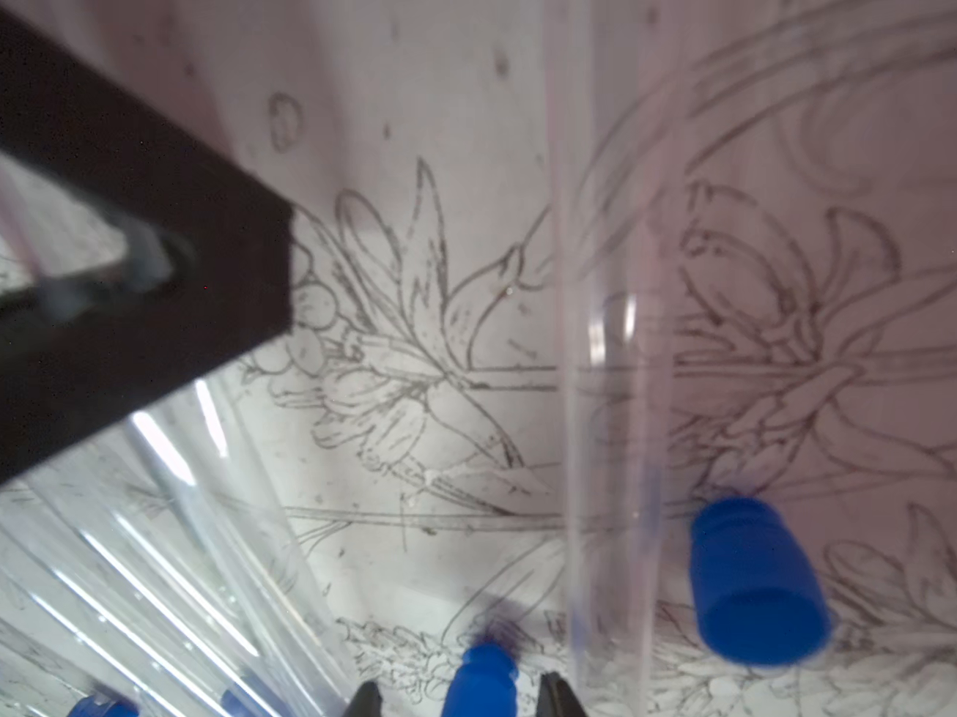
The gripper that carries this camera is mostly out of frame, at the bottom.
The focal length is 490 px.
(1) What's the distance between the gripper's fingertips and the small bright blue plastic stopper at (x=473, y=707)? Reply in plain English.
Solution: Right now, the small bright blue plastic stopper at (x=473, y=707) is 0.002m from the gripper tips.
